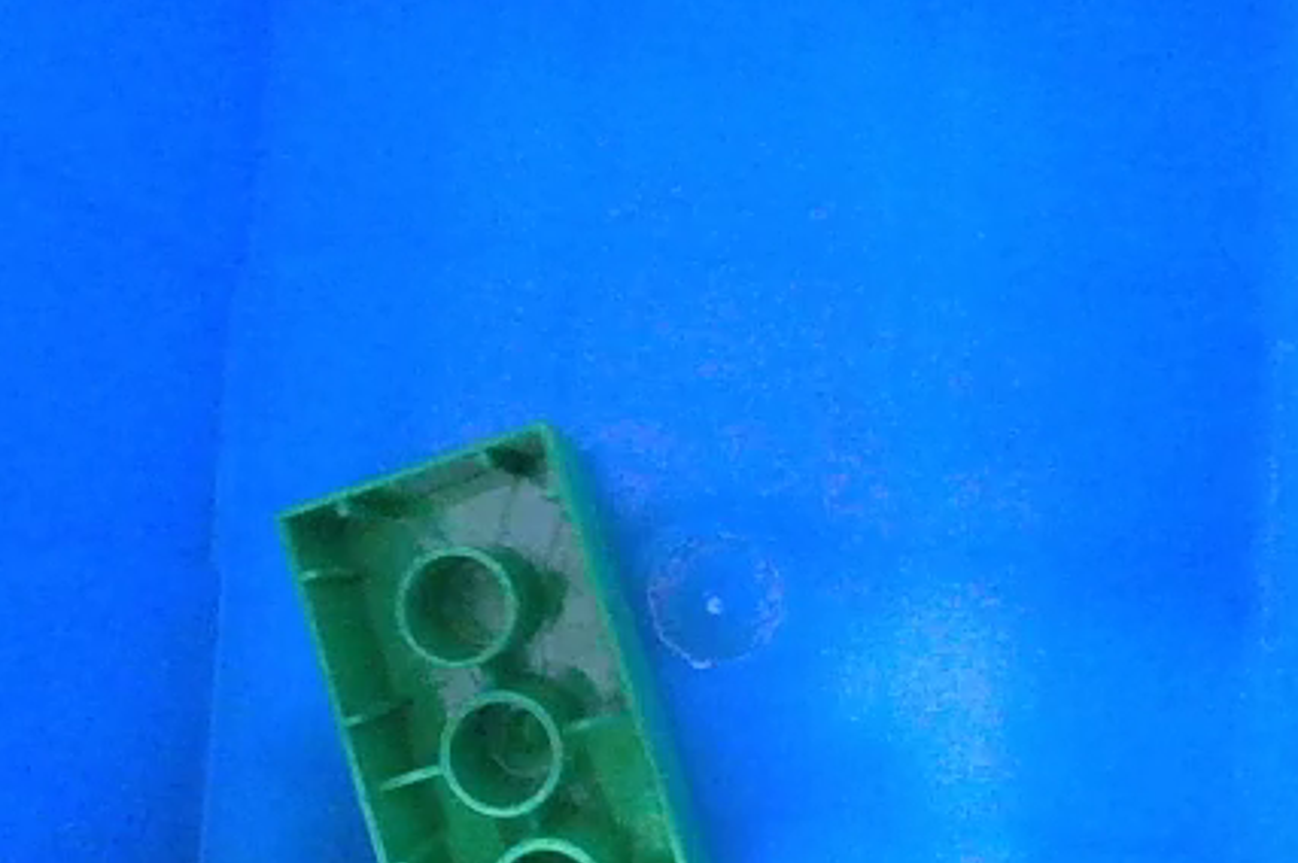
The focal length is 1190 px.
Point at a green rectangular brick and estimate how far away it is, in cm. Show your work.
Position in the image: (521, 794)
Endpoints: (364, 801), (658, 714)
Apparent size = sqrt((658 - 364)^2 + (801 - 714)^2) = 307 px
True size: about 3.3 cm
Depth = focal length * true size / apparent size = 1190 * 3.3 / 307 = 12.8 cm
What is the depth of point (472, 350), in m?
0.149
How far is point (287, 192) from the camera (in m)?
0.152
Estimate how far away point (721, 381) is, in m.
0.145
